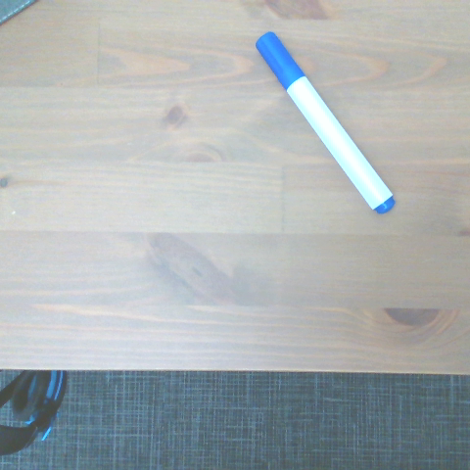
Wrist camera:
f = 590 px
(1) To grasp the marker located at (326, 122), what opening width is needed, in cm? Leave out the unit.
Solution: 1.5
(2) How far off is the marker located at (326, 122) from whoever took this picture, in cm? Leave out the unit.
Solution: 36.2
